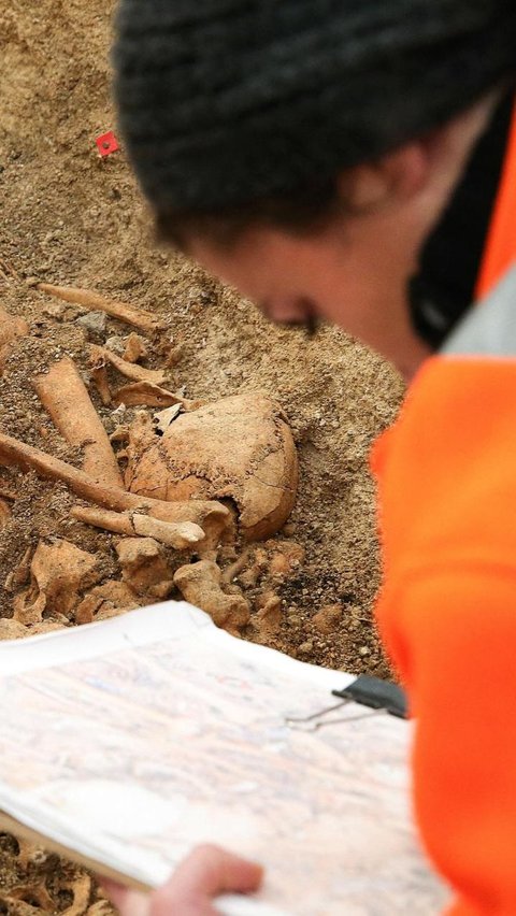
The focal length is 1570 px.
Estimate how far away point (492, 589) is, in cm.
49.9
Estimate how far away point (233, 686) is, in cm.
75.8
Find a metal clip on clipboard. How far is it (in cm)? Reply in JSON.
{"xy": [361, 697], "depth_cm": 74.5}
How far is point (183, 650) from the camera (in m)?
0.800
